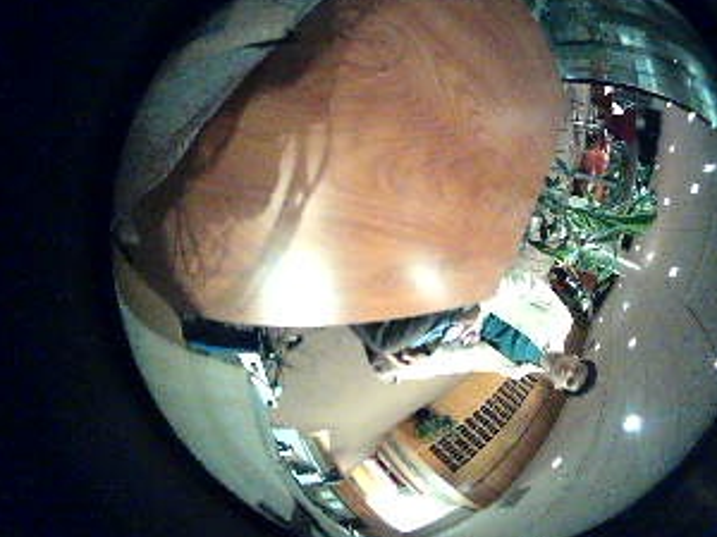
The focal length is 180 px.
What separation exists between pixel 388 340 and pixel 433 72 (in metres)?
0.665

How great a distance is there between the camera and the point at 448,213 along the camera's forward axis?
18.4 cm

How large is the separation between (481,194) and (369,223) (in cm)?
16.0

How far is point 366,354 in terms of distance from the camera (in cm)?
79.9

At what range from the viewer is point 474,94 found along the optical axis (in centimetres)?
10.7

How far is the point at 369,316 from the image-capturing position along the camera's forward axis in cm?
22.6

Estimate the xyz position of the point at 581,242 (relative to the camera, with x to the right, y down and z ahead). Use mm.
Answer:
(889, -63, 341)

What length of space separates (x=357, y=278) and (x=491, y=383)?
5590 mm

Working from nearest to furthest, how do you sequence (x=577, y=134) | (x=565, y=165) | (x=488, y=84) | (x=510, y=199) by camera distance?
(x=488, y=84) → (x=510, y=199) → (x=565, y=165) → (x=577, y=134)

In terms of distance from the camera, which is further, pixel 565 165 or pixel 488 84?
pixel 565 165

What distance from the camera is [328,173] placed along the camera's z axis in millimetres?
132

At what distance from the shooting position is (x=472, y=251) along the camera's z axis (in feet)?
0.770

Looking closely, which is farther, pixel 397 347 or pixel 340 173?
pixel 397 347

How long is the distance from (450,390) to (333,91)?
5.334 metres

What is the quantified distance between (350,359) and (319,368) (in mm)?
274

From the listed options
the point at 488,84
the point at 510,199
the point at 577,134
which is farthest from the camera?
the point at 577,134

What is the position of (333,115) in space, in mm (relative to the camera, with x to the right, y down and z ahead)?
(-29, -108, 109)

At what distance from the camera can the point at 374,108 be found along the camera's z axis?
110mm

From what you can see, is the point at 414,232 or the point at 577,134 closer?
the point at 414,232

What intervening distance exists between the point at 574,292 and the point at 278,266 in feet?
22.697

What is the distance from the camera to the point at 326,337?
1.331 metres

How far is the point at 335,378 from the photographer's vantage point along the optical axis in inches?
64.20

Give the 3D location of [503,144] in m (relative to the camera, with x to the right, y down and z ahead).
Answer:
(0.181, -0.169, 0.148)
